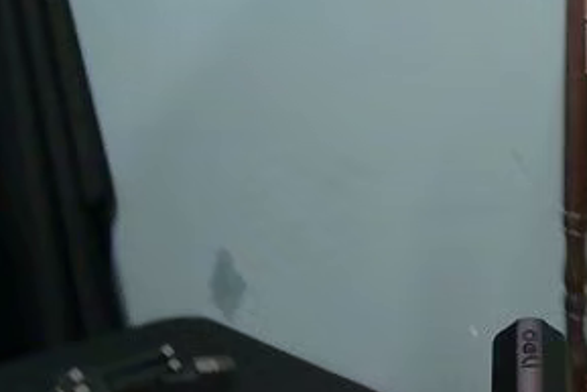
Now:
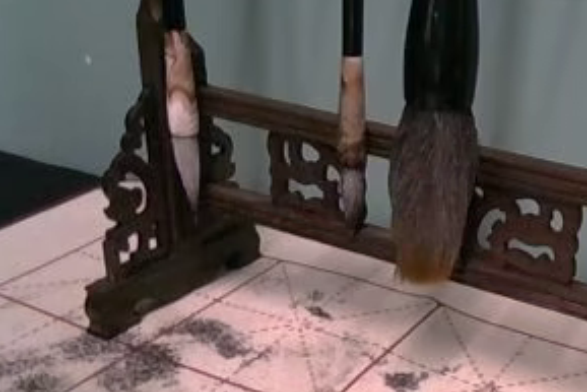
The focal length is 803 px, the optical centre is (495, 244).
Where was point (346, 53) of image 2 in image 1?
out of view
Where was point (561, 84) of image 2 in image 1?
out of view
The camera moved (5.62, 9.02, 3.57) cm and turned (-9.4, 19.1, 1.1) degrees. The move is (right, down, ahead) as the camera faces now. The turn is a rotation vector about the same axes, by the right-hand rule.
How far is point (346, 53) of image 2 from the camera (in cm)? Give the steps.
Match in image 1: out of view, so can't triangulate
Depth ~ 29.7 cm
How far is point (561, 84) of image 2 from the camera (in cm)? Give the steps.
Match in image 1: out of view, so can't triangulate
Depth ~ 39.2 cm
